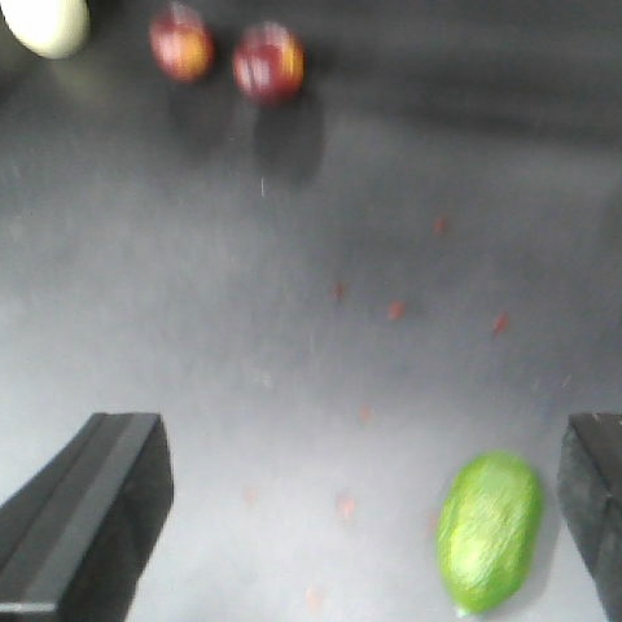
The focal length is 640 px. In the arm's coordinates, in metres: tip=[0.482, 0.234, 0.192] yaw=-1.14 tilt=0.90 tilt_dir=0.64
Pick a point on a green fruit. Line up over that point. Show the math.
Green fruit: pixel (489, 521)
Spot straight below the gripper: (469, 571)
Gap right in the picture ≈ 0.012 m
Gap up in the picture ≈ 0.023 m
Picture right, in the arm's axes = (cos(yaw), sin(yaw)) = (cos(-1.14), sin(-1.14)) = (0.418, -0.909)
Picture up, in the arm's axes = (-sin(yaw), cos(yaw)) = (0.909, 0.418)
Move = gap right · picture right + gap up · picture up = 0.012 · (0.418, -0.909) + 0.023 · (0.909, 0.418) = (0.026, -0.001) m
Target = tip + move = (0.482, 0.234) + (0.026, -0.001) = (0.508, 0.233) m
Length of the move = √(0.026² + (-0.001)²) = 0.026 m
Lined up already (within 0.02 m)? 0.026 ≥ 0.02, so no
